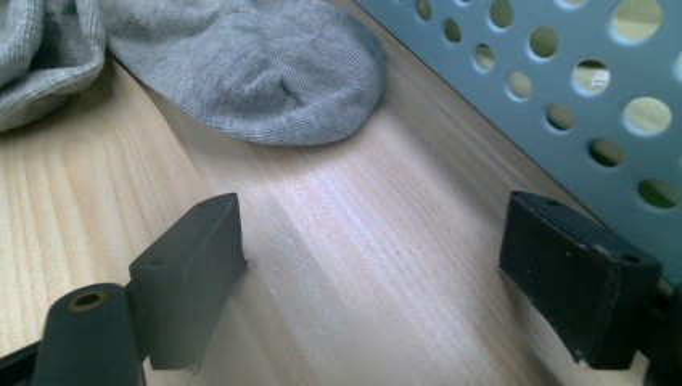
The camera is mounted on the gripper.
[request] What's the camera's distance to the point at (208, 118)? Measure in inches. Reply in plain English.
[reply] Measured from the camera, the point at (208, 118) is 4.3 in away.
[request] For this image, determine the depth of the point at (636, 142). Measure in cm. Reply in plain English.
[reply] The point at (636, 142) sits 8.5 cm from the camera.
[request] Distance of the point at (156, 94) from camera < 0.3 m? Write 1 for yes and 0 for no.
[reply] 1
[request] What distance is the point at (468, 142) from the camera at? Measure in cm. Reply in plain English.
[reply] From the lens, the point at (468, 142) is about 12.3 cm away.
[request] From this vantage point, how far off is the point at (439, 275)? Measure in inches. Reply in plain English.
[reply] The distance from the camera to the point at (439, 275) is 4.0 in.
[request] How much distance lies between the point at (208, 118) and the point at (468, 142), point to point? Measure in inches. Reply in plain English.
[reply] A straight line from the point at (208, 118) to the point at (468, 142) would be 3.4 in long.
